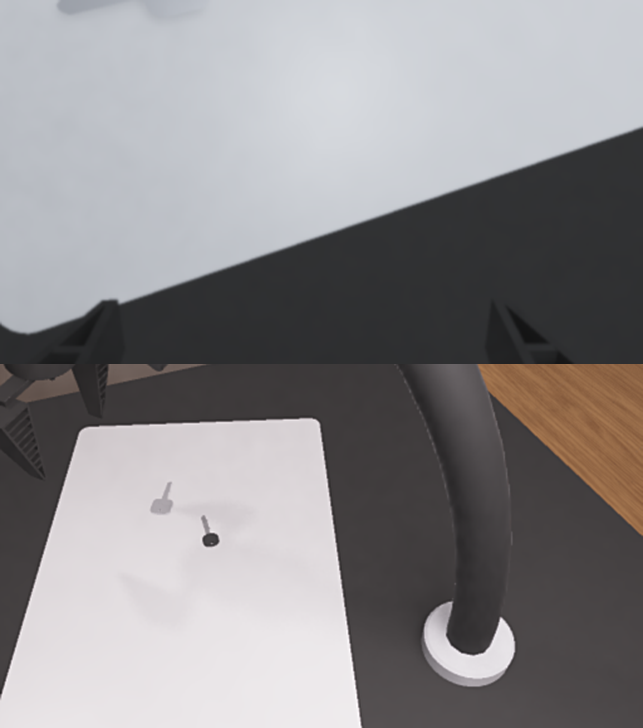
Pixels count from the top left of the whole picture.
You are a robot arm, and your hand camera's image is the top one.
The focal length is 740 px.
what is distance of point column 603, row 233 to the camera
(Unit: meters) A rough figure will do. Somewhere near 0.33 m.
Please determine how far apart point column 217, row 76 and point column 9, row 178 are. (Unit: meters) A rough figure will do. Around 0.11 m.
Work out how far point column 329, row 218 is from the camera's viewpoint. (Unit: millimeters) 326 mm or so.
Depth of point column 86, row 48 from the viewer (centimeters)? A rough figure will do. Its depth is about 28 cm.
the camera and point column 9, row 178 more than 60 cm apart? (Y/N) N.
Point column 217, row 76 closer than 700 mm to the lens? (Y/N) Y.
